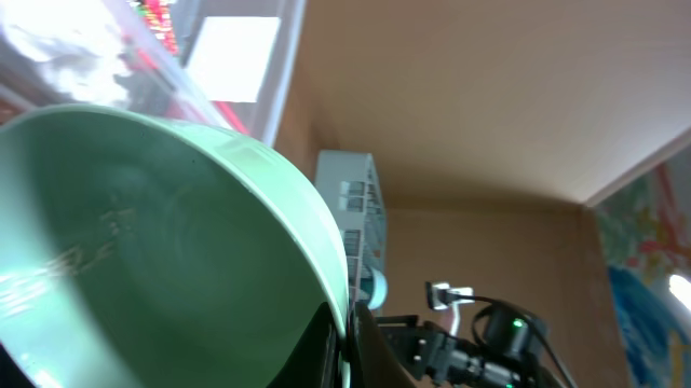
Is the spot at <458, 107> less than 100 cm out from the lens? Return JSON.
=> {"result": true}
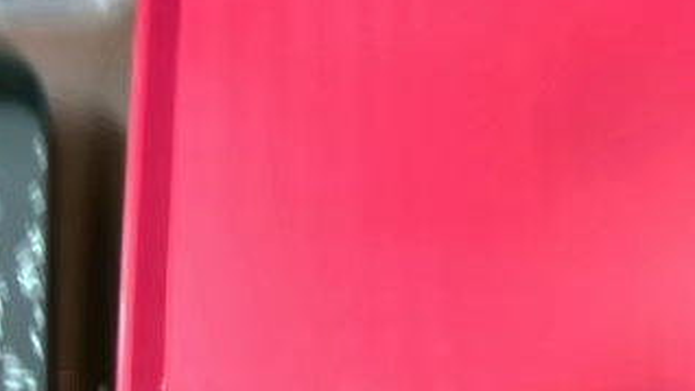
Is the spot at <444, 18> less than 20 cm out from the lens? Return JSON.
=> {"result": false}
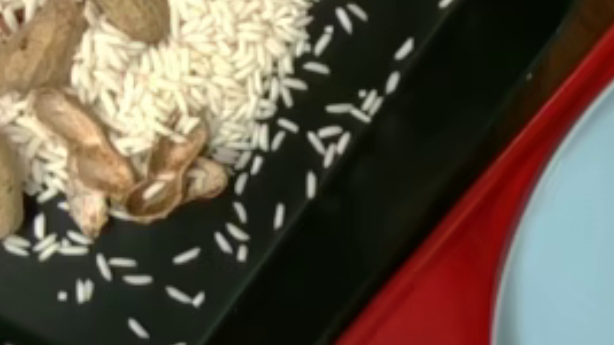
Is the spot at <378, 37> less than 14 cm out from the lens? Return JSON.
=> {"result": false}
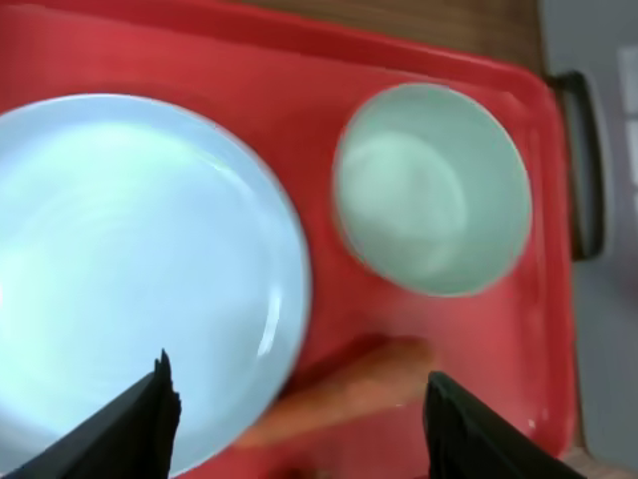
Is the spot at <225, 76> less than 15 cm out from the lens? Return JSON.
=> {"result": false}
